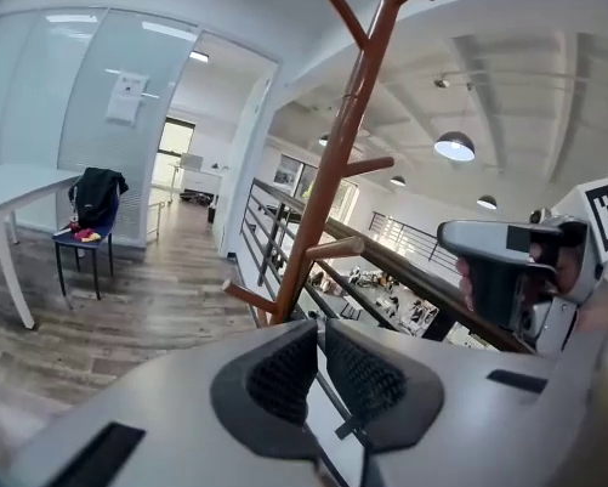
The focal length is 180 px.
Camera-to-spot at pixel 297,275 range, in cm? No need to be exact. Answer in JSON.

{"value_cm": 25}

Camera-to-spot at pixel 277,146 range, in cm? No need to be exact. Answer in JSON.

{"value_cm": 480}

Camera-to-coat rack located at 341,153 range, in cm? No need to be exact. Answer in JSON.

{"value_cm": 21}

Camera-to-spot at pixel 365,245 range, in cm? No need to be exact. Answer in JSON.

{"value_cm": 74}

